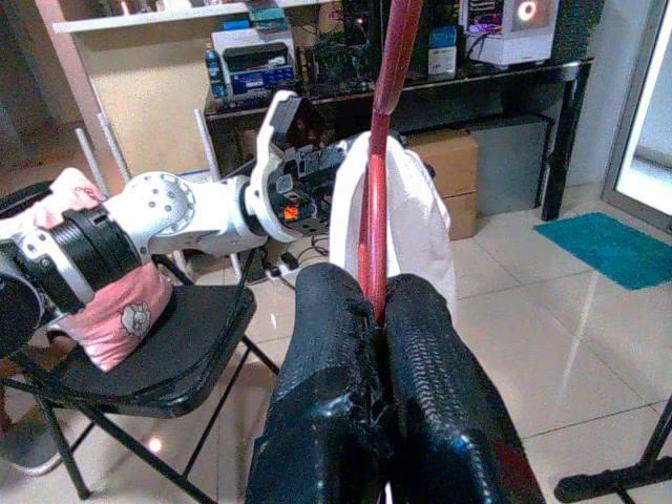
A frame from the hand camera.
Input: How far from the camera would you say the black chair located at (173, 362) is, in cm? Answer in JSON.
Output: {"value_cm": 89.7}
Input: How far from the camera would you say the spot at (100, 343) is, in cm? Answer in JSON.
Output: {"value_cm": 89.1}
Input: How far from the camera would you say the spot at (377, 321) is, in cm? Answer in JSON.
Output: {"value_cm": 8.2}
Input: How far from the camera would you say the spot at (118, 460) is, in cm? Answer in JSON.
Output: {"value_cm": 109.8}
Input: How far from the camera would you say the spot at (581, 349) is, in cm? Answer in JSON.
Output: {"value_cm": 118.8}
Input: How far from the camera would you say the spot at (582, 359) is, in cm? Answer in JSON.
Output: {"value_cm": 115.9}
